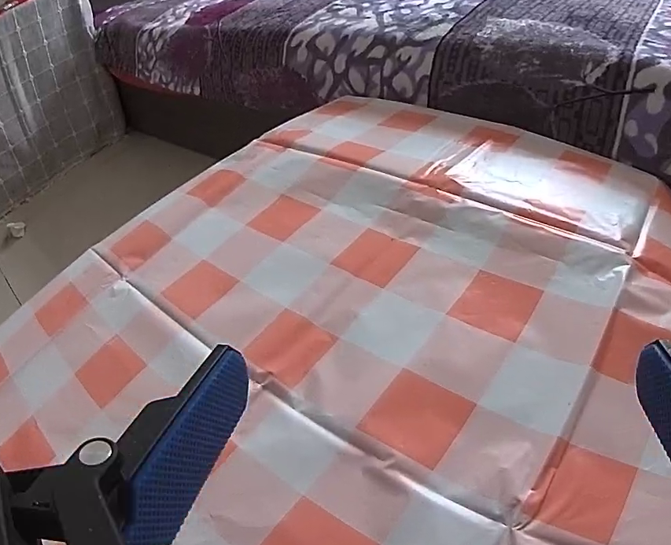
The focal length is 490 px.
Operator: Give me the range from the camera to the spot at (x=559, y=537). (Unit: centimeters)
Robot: approx. 21.6cm
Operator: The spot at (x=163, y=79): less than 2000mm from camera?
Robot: yep
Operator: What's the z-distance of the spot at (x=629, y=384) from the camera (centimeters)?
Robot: approx. 26.9cm
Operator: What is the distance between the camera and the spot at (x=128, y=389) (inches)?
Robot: approx. 13.7in
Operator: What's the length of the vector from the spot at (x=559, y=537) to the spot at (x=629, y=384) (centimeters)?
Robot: approx. 11.6cm
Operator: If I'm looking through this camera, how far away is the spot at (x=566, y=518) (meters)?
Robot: approx. 0.223m
